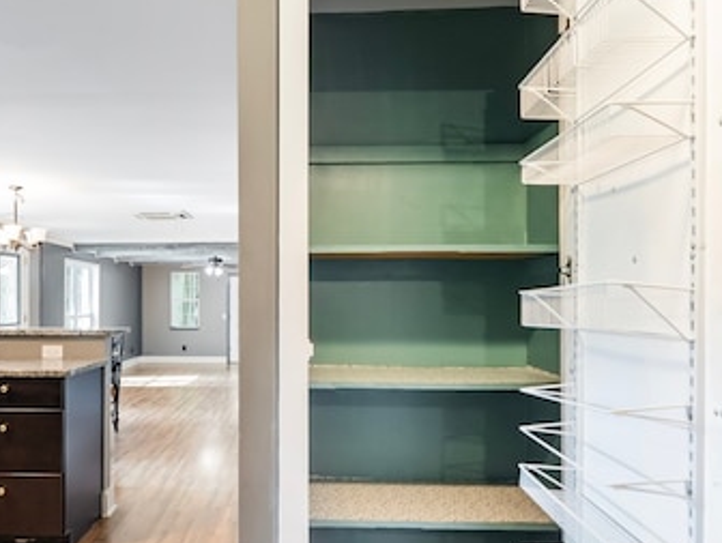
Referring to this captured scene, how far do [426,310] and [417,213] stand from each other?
12.9 inches

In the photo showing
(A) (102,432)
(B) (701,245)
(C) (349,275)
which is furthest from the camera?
(A) (102,432)

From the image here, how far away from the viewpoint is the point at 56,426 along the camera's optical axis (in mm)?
3114

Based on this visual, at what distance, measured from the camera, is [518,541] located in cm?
228

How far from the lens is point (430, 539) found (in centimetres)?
229

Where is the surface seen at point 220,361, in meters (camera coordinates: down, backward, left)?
(1.96, -13.71, 3.07)

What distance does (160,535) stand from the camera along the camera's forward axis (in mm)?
3433

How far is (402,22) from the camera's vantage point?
7.67 feet

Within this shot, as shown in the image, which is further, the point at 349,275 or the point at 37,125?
the point at 37,125

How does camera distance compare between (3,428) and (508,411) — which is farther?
(3,428)

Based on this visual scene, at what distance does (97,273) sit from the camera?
12405mm

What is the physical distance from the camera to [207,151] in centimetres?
462

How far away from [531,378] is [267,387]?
869 millimetres

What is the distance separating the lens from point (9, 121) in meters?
3.70

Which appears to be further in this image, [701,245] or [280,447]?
[280,447]

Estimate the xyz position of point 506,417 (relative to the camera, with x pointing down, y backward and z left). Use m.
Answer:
(0.49, -2.25, -0.47)

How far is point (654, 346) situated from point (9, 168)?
5.05 meters

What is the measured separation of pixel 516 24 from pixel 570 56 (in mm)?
971

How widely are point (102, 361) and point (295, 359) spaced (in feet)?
8.36

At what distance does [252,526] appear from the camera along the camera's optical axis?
1.53 metres

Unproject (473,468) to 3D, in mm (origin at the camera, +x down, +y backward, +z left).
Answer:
(664, -2231, -364)

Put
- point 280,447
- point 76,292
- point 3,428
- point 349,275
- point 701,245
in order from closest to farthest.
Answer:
point 701,245, point 280,447, point 349,275, point 3,428, point 76,292

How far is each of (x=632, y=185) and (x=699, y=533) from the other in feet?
1.97
